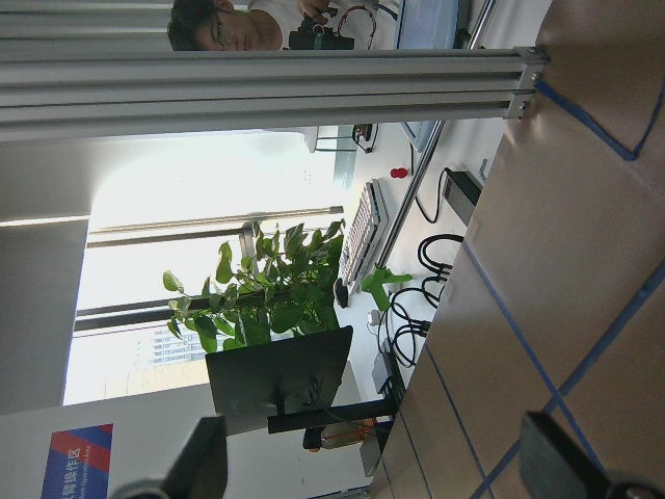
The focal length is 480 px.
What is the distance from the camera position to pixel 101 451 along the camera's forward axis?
7.823 ft

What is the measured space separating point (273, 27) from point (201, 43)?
8.41 inches

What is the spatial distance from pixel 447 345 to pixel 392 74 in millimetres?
459

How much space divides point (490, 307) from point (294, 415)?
71.5cm

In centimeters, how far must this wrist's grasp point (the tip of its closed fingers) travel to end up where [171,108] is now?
33.2

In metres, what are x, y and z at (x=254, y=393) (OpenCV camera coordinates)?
(-0.189, 0.337, 1.133)

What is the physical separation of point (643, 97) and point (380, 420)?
107.0cm

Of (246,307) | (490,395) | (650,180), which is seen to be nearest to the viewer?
(650,180)

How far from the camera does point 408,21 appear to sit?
0.854 meters

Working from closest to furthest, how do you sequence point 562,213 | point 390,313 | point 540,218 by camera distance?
1. point 562,213
2. point 540,218
3. point 390,313

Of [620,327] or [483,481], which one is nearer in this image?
[620,327]

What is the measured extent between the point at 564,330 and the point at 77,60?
1.631 ft

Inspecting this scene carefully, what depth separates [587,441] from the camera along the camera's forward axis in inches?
18.45

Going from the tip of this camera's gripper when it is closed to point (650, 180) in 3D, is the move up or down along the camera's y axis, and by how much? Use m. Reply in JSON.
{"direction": "up", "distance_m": 0.111}

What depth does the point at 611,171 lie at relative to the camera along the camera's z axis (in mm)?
406

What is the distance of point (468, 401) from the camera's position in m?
0.701

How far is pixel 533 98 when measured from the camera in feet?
1.581

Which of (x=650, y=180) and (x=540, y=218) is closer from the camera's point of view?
(x=650, y=180)

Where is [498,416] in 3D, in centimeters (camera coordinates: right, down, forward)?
(21.2, 21.6, 62.5)

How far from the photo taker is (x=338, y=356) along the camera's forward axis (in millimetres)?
1111

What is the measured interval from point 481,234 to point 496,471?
0.319 metres

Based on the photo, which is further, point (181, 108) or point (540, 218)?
point (540, 218)

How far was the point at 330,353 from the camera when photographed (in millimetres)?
1098

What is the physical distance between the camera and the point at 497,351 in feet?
2.004

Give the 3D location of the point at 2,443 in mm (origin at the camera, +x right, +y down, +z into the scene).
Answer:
(-1642, 959, 2367)

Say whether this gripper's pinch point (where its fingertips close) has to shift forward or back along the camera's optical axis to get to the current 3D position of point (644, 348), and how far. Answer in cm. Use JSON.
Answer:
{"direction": "forward", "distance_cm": 23.2}

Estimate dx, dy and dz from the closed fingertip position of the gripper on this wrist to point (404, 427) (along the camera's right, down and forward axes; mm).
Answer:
(130, 303, 818)
